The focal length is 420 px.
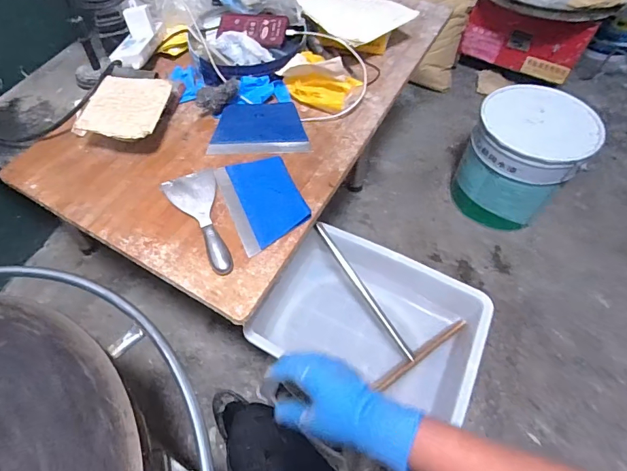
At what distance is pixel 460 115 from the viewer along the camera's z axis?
172.5 cm

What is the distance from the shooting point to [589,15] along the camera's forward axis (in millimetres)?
1520

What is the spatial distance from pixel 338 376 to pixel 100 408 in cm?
29.0

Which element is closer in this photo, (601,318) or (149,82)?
(149,82)

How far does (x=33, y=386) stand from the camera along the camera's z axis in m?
0.512

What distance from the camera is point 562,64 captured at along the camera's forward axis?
1.687m

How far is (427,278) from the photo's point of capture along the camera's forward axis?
83.2 cm

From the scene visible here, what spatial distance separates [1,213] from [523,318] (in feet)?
4.701

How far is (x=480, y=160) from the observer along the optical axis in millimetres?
1272

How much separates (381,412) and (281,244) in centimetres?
29.2

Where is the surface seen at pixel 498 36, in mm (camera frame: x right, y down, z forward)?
(716, -788, 1713)

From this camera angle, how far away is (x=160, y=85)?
76.6cm

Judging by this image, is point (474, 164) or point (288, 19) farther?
point (474, 164)

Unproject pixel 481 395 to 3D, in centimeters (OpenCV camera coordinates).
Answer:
(39.0, 37.5, 110.8)

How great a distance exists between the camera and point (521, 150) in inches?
46.41

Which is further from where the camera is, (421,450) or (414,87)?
(414,87)

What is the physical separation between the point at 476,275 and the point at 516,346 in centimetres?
21.8

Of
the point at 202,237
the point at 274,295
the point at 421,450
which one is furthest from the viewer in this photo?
the point at 274,295

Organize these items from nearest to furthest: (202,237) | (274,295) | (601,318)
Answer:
(202,237), (274,295), (601,318)

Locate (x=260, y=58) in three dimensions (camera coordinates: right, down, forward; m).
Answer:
(-0.114, -0.377, 0.865)

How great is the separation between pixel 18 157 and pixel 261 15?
594 mm

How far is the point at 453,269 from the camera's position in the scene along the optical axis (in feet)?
4.302

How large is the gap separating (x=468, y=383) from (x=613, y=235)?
96.6cm
